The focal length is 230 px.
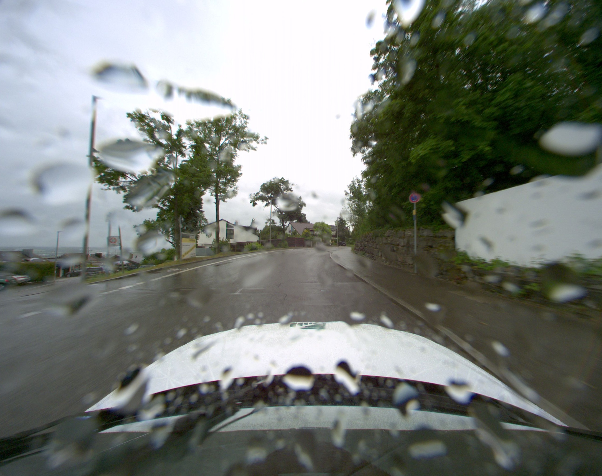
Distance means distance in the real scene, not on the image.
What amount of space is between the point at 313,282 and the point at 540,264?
20.2ft

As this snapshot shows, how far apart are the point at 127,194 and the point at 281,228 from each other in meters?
26.8

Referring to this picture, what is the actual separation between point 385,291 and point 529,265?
12.0 feet

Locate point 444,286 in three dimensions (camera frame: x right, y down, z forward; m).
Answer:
(3.93, 1.40, 6.33)

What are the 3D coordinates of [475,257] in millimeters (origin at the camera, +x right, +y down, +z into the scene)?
(5760, 687, 7641)

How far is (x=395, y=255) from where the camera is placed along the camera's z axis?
11875 millimetres

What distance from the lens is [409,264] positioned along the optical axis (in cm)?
1025

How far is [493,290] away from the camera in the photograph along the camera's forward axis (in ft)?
18.5

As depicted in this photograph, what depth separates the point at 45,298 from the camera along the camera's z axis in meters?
6.21

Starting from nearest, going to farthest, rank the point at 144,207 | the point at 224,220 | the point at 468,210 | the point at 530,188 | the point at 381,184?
the point at 530,188, the point at 468,210, the point at 381,184, the point at 144,207, the point at 224,220

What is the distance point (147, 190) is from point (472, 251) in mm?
17312

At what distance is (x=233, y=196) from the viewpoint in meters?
22.9

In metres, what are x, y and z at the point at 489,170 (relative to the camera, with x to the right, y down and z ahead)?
(9.19, -3.26, 11.24)

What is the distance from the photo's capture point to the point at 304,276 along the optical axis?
930 cm

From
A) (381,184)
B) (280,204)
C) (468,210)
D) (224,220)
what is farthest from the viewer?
(224,220)

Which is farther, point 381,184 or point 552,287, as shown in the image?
point 381,184

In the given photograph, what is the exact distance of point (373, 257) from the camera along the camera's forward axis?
15.7 meters

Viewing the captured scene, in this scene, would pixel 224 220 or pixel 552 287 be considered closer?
pixel 552 287

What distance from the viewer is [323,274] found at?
9.54 metres

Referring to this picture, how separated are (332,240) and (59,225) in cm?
5434

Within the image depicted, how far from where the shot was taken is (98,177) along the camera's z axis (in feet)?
44.5

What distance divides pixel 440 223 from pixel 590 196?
17.4ft

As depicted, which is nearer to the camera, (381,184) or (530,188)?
(530,188)
